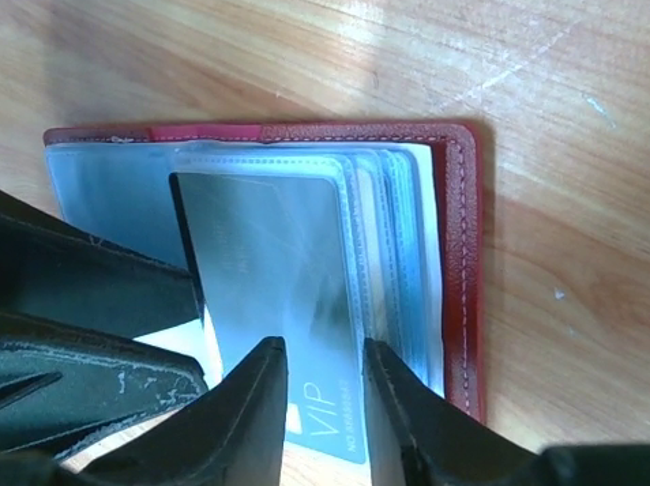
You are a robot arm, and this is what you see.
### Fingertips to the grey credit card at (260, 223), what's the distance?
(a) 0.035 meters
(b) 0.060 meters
(a) 0.035 meters

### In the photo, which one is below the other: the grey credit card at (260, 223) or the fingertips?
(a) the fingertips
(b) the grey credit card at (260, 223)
(a) the fingertips

